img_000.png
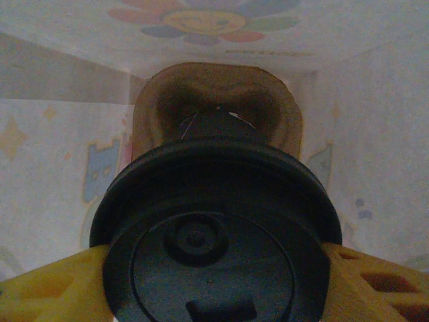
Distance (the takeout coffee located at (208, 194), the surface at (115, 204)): 0.031 metres.
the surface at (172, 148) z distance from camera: 0.075 metres.
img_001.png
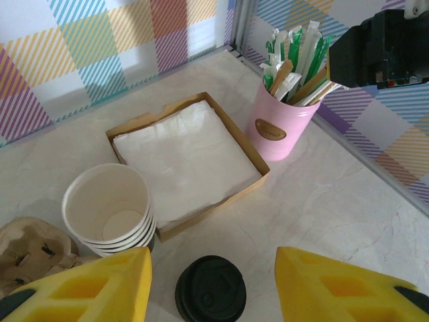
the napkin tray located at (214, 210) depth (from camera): 0.432 metres.
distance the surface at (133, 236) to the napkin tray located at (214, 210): 0.182 metres.
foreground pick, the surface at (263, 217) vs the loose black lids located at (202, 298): The loose black lids located at (202, 298).
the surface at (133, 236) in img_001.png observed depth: 0.272 metres.
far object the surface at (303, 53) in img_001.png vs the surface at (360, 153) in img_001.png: The surface at (360, 153) in img_001.png.
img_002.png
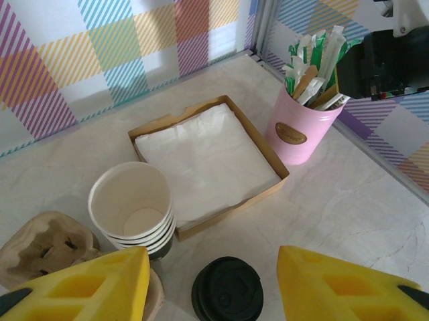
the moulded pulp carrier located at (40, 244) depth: 0.372 metres.
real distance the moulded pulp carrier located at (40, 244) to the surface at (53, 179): 0.145 metres.
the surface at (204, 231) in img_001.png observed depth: 0.441 metres.
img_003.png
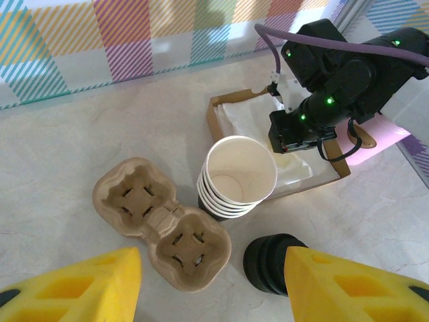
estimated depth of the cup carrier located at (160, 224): 0.375 metres.
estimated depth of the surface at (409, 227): 0.519 metres.
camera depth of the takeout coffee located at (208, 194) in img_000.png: 0.068 metres.
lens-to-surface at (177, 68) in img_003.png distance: 0.600 metres.
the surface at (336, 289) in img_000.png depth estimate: 0.074 metres.
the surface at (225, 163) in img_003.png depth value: 0.380 metres.
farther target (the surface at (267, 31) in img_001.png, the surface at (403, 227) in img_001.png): The surface at (267, 31) in img_001.png.
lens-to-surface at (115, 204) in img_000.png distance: 0.080 metres.
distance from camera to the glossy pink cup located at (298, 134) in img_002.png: 0.441 metres.
